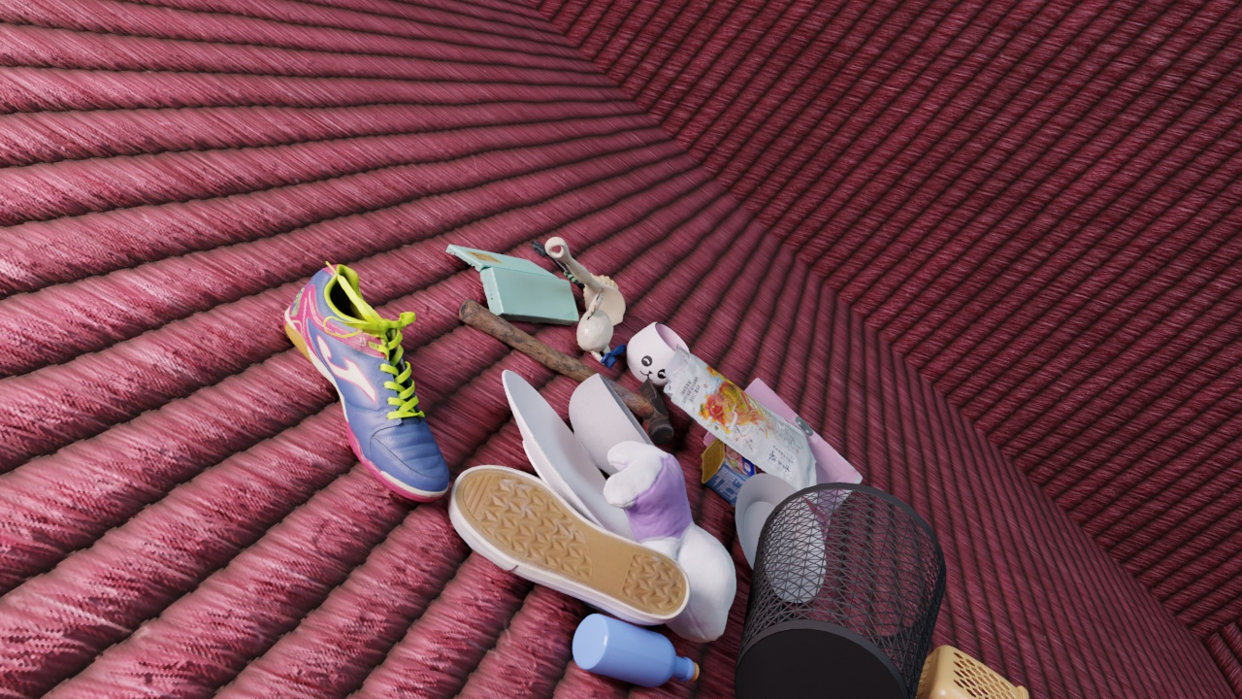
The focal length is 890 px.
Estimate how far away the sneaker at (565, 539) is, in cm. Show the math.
Opposite edges: (454, 481), (677, 616)
Physical span parallel to the image plane ≈ 23.7 cm
Span in the image = √((677 - 454)² + (616 - 481)²) = 261 px
Depth = focal length × physical span / span in the image = 890 × 23.7 / 261 = 80.8 cm
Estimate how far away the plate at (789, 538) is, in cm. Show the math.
Opposite edges: (738, 492), (822, 583)
Physical span parallel to the image plane ≈ 16.4 cm
Span in the image = √((822 - 738)² + (583 - 492)²) = 124 px
Depth = focal length × physical span / span in the image = 890 × 16.4 / 124 = 117.7 cm
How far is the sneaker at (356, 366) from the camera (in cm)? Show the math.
Opposite edges: (320, 269), (447, 490)
Physical span parallel to the image plane ≈ 22.8 cm
Span in the image = √((447 - 320)² + (490 - 269)²) = 255 px
Depth = focal length × physical span / span in the image = 890 × 22.8 / 255 = 79.6 cm
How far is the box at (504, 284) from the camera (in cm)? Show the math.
Opposite edges: (448, 246), (577, 321)
Physical span parallel to the image plane ≈ 20.5 cm
Span in the image = √((577 - 448)² + (321 - 246)²) = 149 px
Depth = focal length × physical span / span in the image = 890 × 20.5 / 149 = 122.4 cm
